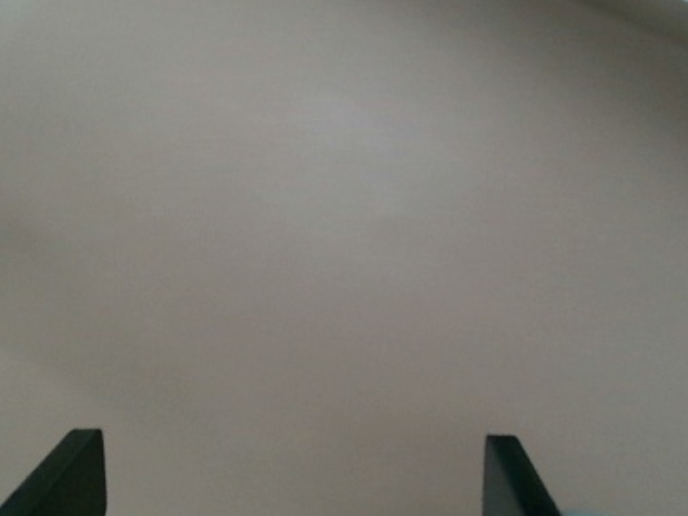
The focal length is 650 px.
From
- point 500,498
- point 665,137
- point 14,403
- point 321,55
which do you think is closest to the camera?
point 500,498

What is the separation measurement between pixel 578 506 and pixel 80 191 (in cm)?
55.3

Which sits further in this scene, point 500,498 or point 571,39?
point 571,39

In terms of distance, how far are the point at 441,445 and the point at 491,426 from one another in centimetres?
4.7

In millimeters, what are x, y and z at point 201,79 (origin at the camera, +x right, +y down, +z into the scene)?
(-143, -180, 637)

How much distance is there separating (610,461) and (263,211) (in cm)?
37.8

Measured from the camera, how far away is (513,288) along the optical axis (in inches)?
22.66

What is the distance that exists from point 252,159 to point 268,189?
0.111 feet

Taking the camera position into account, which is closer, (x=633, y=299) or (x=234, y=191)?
(x=633, y=299)

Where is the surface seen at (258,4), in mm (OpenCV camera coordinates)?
(-86, -254, 628)

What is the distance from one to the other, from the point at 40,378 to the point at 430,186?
43.1 cm

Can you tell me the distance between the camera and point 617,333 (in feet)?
1.832

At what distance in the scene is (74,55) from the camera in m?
0.664

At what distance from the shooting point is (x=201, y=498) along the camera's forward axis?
62.1 cm

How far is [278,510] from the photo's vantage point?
60.7 cm

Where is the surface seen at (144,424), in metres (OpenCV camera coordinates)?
(-0.192, 0.160, 0.634)

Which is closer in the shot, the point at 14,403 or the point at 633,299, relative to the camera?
the point at 633,299

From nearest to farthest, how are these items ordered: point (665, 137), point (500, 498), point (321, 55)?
point (500, 498) < point (665, 137) < point (321, 55)

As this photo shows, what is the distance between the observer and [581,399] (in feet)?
1.844

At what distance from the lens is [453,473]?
580 millimetres

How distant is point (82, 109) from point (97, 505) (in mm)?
593

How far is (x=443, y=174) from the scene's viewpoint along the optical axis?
1.934 feet

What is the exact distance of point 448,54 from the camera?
592 millimetres
